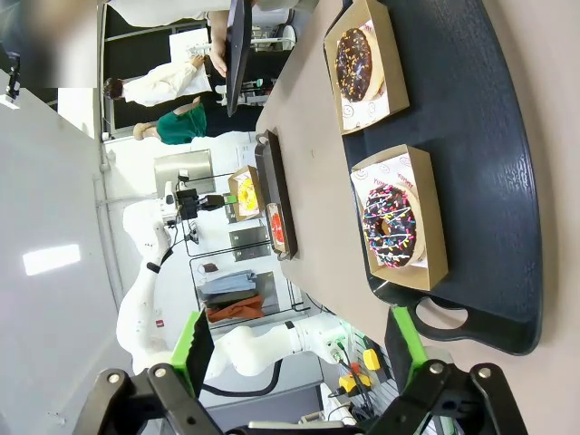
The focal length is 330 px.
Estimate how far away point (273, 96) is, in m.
0.86
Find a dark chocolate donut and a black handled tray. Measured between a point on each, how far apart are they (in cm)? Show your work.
Dark chocolate donut: at (387, 207), depth ≈ 34.1 cm
Black handled tray: at (462, 118), depth ≈ 25.2 cm
Gap across the image ≈ 9.0 cm
Depth gap = 34.1 − 25.2 = 8.9 cm
Total distance = √(gap across the image² + depth gap²) = √(9.0² + 8.9²) = 12.7 cm
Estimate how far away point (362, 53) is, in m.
0.33
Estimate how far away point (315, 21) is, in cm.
49.8
